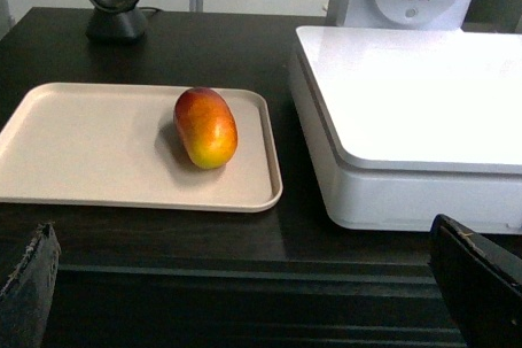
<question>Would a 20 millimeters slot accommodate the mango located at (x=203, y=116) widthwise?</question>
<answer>Nope.</answer>
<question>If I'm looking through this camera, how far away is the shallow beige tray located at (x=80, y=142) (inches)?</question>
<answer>Somewhere near 20.2 inches.</answer>
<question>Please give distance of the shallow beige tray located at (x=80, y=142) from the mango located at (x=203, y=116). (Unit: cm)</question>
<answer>Around 14.6 centimeters.</answer>
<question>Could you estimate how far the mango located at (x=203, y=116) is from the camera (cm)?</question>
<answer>Around 46.6 centimeters.</answer>
